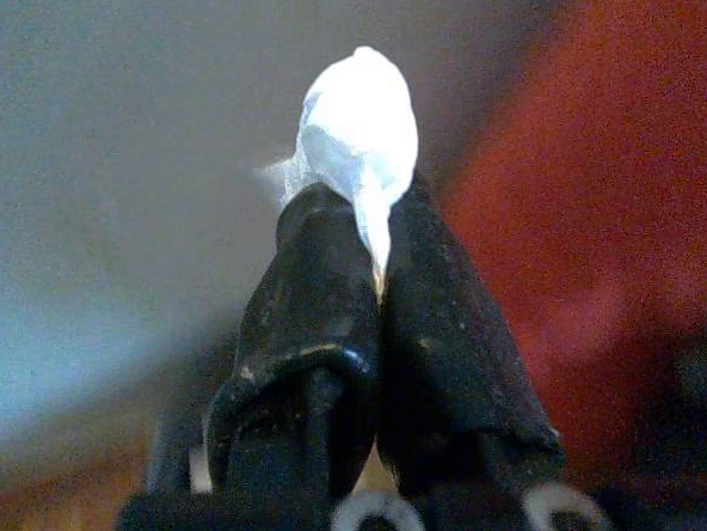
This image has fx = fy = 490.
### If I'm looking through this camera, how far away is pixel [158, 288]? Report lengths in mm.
346 millimetres

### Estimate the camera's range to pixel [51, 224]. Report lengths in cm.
25.5 centimetres

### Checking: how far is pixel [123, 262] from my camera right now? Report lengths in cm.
30.5 centimetres

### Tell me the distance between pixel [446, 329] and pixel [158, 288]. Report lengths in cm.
32.7 centimetres

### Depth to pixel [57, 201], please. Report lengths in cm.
24.2 centimetres

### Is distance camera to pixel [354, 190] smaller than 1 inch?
no

